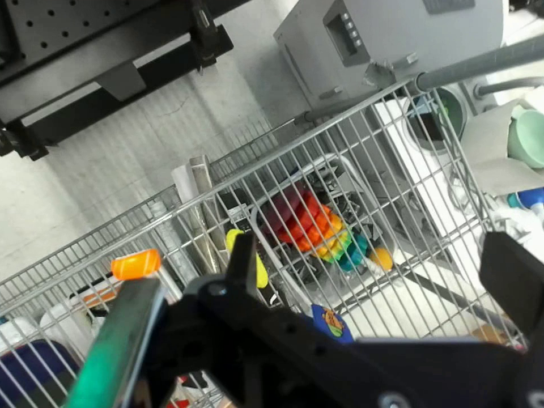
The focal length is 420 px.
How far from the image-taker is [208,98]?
125.0 cm

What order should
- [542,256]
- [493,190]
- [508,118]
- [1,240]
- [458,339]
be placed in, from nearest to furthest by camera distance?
[458,339]
[508,118]
[493,190]
[542,256]
[1,240]

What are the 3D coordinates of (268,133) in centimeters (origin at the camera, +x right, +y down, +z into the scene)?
(-1.0, -21.4, 126.0)

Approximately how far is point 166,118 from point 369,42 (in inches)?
26.71

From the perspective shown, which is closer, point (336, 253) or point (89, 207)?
point (336, 253)

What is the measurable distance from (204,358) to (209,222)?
1.02 metres

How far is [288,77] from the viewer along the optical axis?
1285 mm

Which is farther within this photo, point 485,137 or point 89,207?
point 89,207

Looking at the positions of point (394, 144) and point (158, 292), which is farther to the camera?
point (394, 144)

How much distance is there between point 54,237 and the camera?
1205mm

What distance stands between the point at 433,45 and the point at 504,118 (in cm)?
28.3

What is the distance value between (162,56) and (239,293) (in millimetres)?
1166

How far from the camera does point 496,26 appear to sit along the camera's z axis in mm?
497

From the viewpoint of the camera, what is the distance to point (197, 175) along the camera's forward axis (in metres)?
1.11

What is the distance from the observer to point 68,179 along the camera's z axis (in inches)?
47.28

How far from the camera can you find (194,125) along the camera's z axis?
1.25 m

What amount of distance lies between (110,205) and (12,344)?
442 mm

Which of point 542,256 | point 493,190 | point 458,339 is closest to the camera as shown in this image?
point 458,339

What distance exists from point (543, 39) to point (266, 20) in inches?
39.21

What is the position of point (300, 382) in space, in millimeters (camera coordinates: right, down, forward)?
(6, 35, 81)

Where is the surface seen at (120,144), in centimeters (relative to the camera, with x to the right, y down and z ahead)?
(-43.0, -16.9, 121.8)

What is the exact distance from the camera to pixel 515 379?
0.239 feet

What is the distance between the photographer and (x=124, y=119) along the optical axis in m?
1.22
